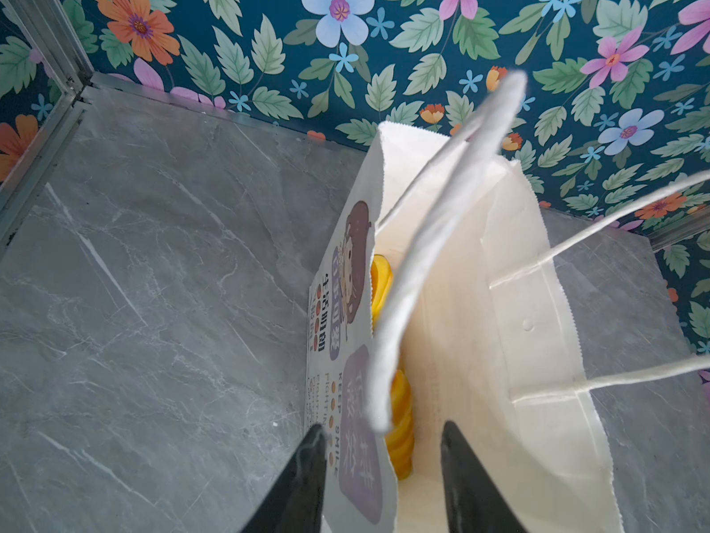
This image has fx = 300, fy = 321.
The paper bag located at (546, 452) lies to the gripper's right.
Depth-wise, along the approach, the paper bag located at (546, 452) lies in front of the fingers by 0.04 m.
